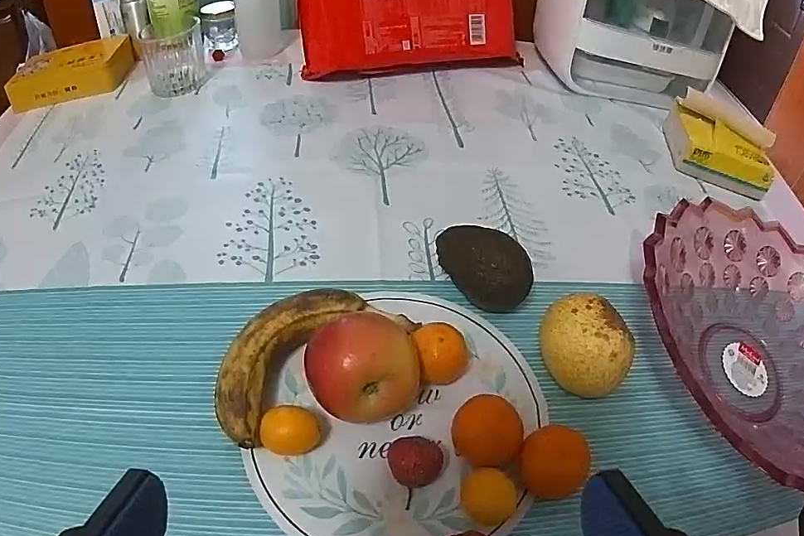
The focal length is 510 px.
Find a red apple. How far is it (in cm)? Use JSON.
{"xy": [360, 363], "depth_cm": 29.2}
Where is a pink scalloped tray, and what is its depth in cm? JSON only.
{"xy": [766, 336], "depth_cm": 36.8}
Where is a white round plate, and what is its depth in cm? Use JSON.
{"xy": [337, 497], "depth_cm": 29.9}
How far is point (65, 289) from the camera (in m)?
0.383
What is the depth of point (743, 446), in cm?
24.3
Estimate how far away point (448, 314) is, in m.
0.378
